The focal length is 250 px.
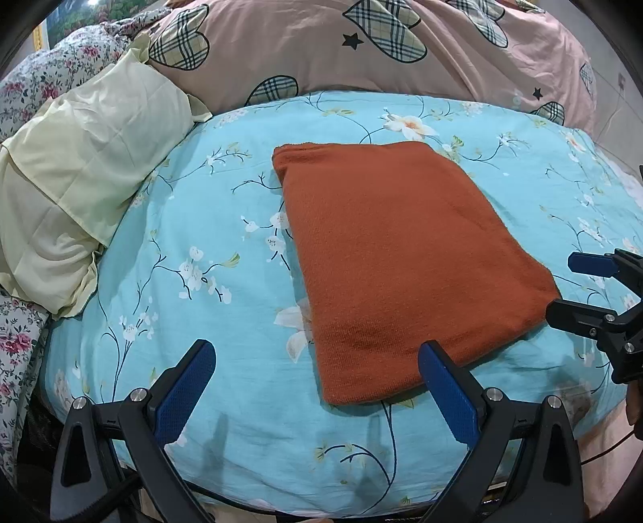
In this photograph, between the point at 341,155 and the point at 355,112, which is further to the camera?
the point at 355,112

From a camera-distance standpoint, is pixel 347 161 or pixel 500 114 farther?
pixel 500 114

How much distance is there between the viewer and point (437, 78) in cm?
40.6

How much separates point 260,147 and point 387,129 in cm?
23.2

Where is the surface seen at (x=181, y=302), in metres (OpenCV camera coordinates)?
(-0.139, 0.033, 0.225)

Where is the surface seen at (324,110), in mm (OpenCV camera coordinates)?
(15, -327, 435)

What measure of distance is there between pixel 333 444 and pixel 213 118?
0.653m

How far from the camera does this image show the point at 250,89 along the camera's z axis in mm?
464

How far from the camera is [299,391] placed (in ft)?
0.546

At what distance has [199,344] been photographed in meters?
0.105

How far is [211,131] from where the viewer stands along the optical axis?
1.482 ft

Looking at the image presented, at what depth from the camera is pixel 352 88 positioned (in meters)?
0.460

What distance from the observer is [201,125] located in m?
0.485

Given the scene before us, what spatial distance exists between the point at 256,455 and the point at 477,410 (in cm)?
15.6

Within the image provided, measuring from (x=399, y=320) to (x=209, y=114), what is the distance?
629mm

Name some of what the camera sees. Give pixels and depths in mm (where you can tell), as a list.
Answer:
- folded orange cloth (402,261): 189 mm
- yellow pillow (80,172)

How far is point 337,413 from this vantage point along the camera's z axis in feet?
0.506

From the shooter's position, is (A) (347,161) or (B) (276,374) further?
(A) (347,161)
